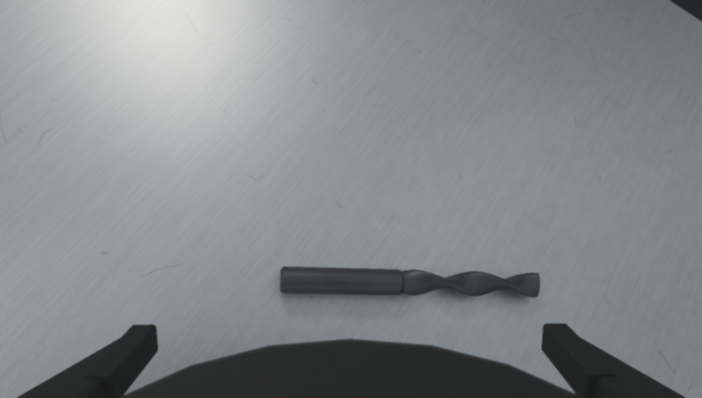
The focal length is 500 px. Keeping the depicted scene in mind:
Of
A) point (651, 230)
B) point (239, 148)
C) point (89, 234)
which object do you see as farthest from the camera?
point (651, 230)

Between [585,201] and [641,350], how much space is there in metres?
0.068

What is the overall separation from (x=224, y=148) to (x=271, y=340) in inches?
3.21

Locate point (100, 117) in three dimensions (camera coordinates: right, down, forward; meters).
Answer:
(-0.104, -0.034, 0.207)

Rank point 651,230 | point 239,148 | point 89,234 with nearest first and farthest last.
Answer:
point 89,234, point 239,148, point 651,230

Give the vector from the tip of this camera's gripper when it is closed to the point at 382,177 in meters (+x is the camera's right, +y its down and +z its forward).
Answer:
(0.014, -0.045, 0.090)

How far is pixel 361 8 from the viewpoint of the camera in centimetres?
24.8

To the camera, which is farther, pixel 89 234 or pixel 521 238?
pixel 521 238

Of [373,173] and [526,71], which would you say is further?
[526,71]

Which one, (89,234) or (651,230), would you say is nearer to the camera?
(89,234)

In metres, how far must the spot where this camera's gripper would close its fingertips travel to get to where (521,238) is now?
0.120

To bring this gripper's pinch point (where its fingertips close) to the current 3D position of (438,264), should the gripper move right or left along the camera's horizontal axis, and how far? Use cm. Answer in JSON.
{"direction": "right", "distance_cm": 3.7}

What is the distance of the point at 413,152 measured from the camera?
226 millimetres

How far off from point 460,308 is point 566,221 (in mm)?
67

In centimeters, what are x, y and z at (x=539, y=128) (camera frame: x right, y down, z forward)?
(9.1, -3.4, 24.2)

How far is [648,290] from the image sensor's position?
8.78 inches

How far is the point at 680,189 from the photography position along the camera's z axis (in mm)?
244

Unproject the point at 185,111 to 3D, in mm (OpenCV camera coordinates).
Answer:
(-71, -37, 214)

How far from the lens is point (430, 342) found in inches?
7.84

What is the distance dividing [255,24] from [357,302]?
0.447 feet

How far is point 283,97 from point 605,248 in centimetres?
16.0

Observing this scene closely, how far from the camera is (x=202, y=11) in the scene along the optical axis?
232 millimetres

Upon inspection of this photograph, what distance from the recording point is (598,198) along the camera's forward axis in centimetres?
23.5

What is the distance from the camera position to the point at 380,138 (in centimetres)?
22.6

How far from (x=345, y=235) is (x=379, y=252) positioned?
0.052 feet

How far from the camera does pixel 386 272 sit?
0.643 ft
